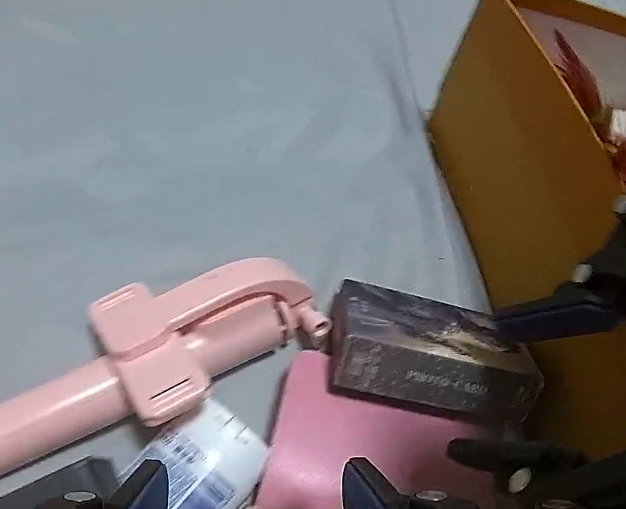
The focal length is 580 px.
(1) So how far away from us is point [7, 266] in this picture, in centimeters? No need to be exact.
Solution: 25 cm
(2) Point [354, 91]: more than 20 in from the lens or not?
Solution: nope
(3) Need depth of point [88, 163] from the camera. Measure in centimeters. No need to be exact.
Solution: 30 cm
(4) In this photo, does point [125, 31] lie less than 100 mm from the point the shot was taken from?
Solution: nope
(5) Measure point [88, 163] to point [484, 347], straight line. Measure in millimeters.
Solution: 221 mm
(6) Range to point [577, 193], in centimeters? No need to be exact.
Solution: 22 cm
